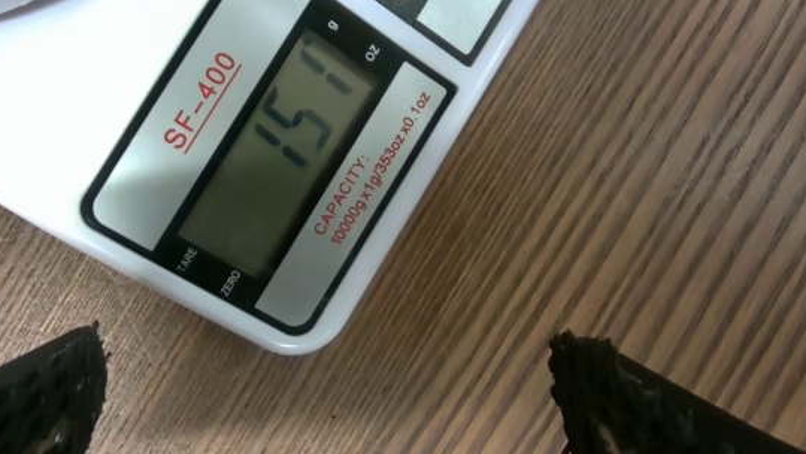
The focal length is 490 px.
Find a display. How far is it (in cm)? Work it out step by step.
Location: (296, 130)
Edge pixels: (221, 257), (342, 55)
Apparent size = √((342 - 221)² + (257 - 55)²) = 235 px
True size ≈ 5.1 cm
Depth = focal length × true size / apparent size = 490 × 5.1 / 235 = 10.6 cm
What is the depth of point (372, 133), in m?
0.108
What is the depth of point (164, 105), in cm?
9.9
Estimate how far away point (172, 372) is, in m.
0.122
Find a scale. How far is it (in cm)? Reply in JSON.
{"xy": [209, 112], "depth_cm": 10.1}
